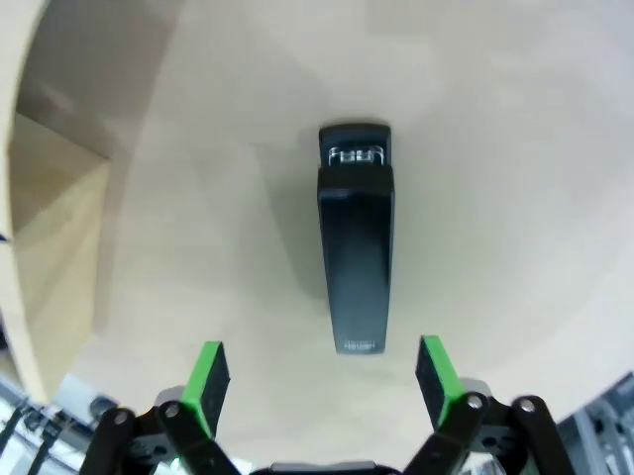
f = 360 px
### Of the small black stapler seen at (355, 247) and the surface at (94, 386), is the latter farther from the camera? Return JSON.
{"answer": true}

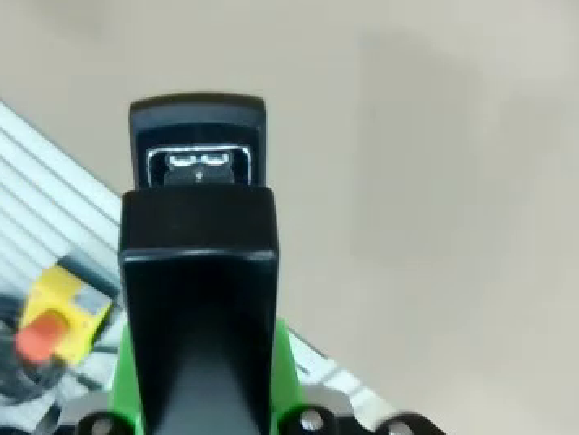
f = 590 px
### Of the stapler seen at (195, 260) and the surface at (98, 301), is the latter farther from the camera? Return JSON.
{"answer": true}

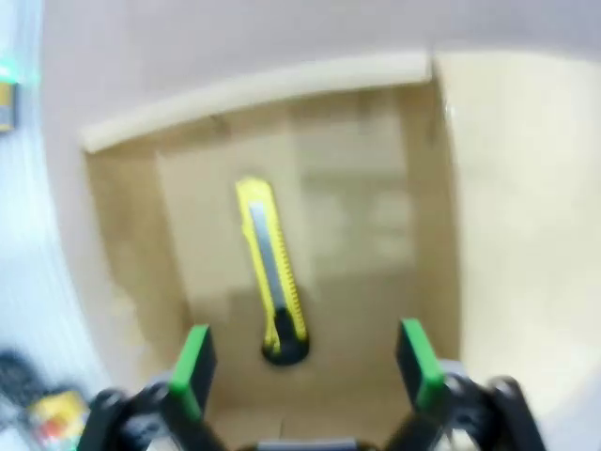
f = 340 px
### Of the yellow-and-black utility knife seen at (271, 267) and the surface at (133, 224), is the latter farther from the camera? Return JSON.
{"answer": false}

